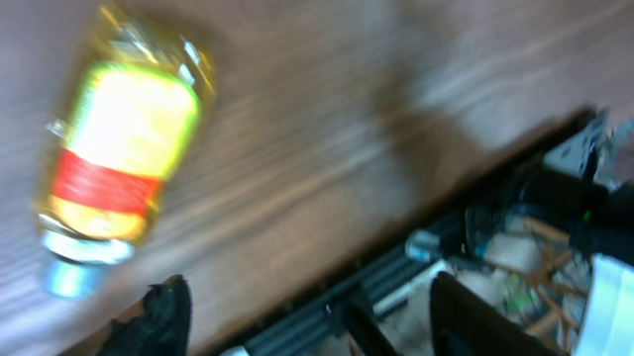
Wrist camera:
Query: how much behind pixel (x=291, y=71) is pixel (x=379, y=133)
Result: Depth difference is 2.1 in.
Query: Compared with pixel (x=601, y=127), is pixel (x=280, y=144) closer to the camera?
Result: yes
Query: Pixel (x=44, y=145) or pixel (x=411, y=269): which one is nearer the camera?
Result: Pixel (x=44, y=145), I think.
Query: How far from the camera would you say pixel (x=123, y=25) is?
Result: Roughly 6.9 in from the viewpoint.
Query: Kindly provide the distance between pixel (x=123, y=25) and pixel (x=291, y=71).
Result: Roughly 4.0 in.
